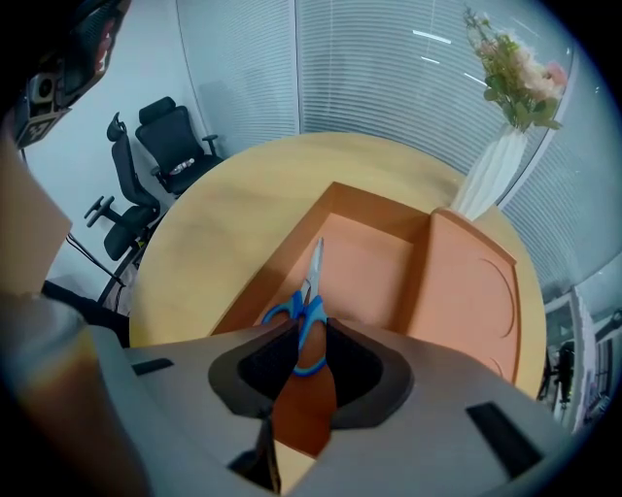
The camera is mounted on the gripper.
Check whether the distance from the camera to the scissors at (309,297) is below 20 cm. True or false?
True
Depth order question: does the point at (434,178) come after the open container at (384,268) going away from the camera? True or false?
True
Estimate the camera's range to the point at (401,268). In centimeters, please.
16.5 cm
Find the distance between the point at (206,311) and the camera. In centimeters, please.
13.4 cm
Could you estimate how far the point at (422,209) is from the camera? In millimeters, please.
231 mm
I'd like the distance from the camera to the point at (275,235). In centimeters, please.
19.4 cm
